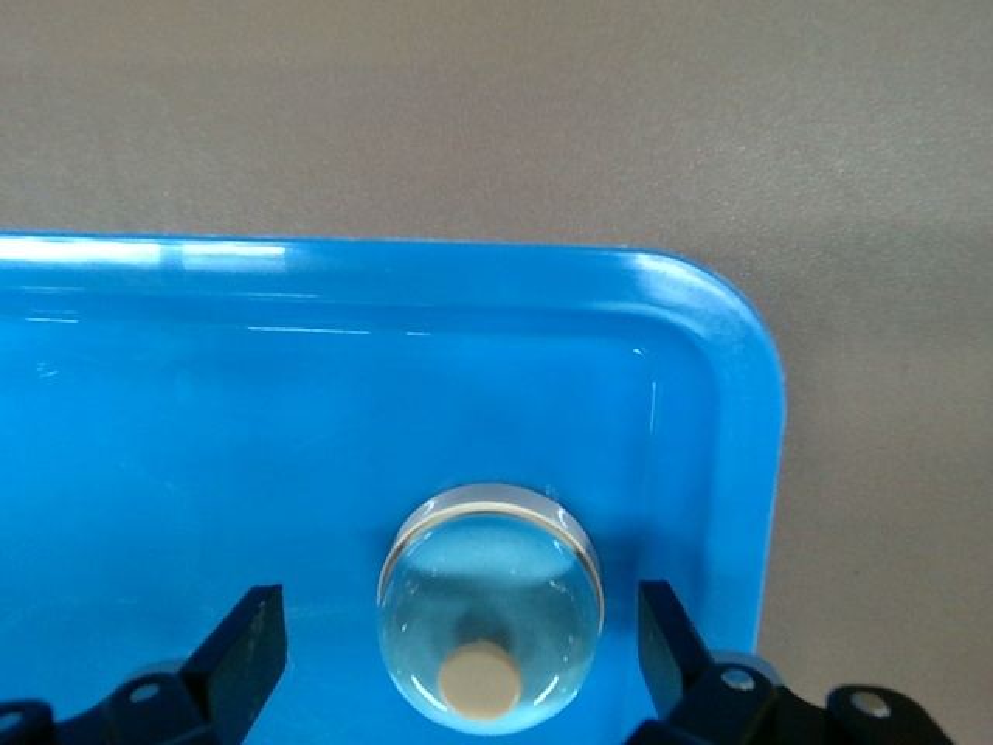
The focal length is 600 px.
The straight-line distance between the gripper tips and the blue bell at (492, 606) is 23 millimeters.
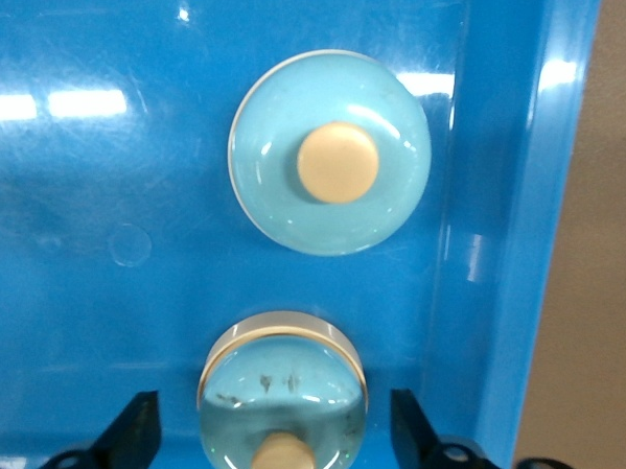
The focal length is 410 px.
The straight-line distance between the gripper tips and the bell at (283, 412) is 43 millimeters.
